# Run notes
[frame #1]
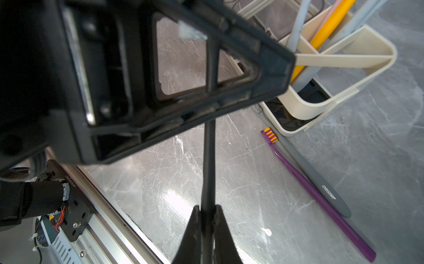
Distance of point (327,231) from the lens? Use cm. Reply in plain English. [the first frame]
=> It's roughly 18.9 centimetres from the lens.
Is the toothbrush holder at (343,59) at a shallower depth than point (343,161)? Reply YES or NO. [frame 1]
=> YES.
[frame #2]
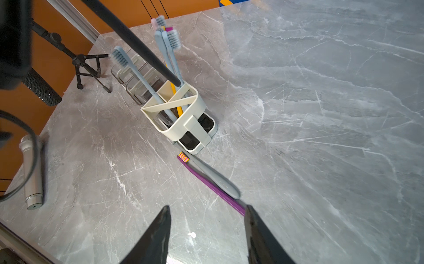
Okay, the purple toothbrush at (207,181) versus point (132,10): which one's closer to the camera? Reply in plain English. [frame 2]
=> The closer one is the purple toothbrush at (207,181).
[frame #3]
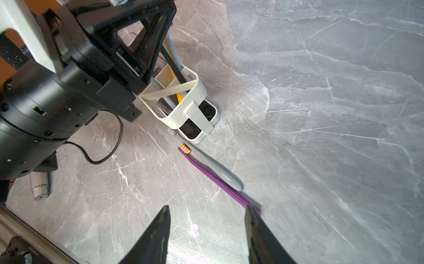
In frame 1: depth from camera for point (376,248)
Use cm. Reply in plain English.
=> Approximately 17.3 centimetres.
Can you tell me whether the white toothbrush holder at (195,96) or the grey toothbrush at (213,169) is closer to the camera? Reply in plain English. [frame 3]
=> The white toothbrush holder.
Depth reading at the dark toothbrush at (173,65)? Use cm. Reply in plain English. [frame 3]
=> It's about 19.9 centimetres away.
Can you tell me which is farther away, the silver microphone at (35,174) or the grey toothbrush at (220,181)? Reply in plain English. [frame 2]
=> The silver microphone is farther.
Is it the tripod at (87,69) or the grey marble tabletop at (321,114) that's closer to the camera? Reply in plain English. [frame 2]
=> The grey marble tabletop is nearer the lens.
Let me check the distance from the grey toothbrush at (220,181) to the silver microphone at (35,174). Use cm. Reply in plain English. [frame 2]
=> Around 52.1 centimetres, point to point.
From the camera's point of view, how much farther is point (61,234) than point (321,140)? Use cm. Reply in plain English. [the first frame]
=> Point (61,234) sits 9.6 centimetres further back.
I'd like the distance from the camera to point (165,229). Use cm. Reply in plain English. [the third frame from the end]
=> Its depth is about 25.1 centimetres.
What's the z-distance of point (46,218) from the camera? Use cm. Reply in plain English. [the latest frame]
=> It's roughly 37.3 centimetres from the lens.
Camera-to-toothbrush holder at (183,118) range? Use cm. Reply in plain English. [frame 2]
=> I'd estimate 22.7 centimetres.
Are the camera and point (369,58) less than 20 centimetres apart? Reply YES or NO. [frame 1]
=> YES.
